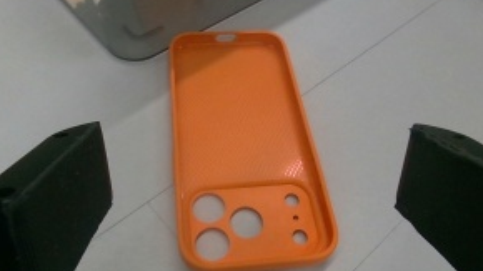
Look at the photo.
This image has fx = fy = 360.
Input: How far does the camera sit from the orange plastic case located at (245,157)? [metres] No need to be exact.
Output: It's about 0.20 metres away.
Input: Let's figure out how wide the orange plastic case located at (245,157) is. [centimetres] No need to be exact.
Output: About 8 centimetres.
